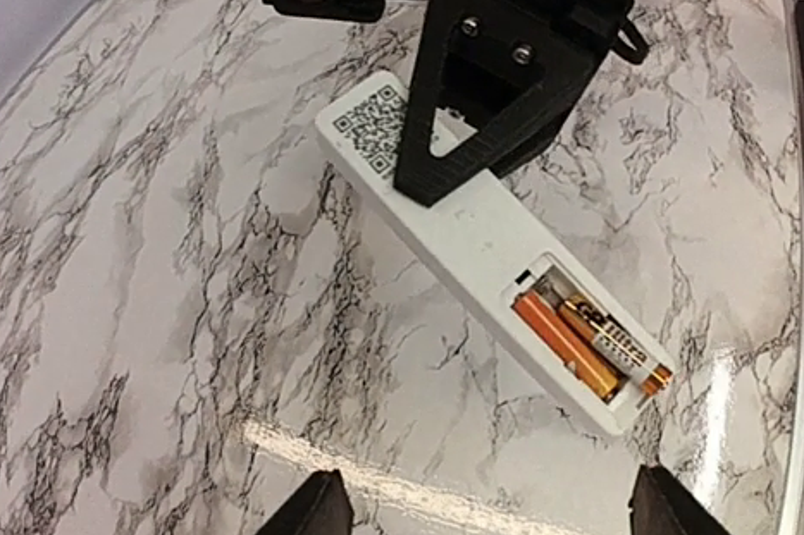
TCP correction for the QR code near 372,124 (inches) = left by 1.6 and up by 1.2
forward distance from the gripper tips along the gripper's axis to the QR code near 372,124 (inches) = 4.9
